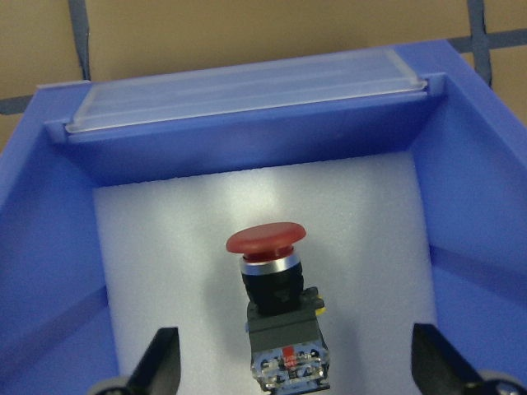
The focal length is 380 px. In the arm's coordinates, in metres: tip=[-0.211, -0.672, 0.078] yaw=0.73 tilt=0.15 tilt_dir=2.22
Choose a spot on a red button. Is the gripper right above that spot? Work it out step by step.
Red button: pixel (268, 242)
Going straight down, the gripper lands at: (290, 323)
Offset right in the picture ≈ -0.010 m
Offset up in the picture ≈ 0.038 m
Picture right, in the arm's axes = (cos(yaw), sin(yaw)) = (cos(0.73), sin(0.73)) = (0.745, 0.667)
Picture up, in the arm's axes = (-sin(yaw), cos(yaw)) = (-0.667, 0.745)
Move = offset right × picture right + offset up × picture up = -0.010 × (0.745, 0.667) + 0.038 × (-0.667, 0.745) = (-0.033, 0.022) m
Target = tip + move = (-0.211, -0.672) + (-0.033, 0.022) = (-0.244, -0.650) m
Distance to move = √((-0.033)² + 0.022²) = 0.040 m
Lined up (within 0.02 m)? 0.040 ≥ 0.02, so no
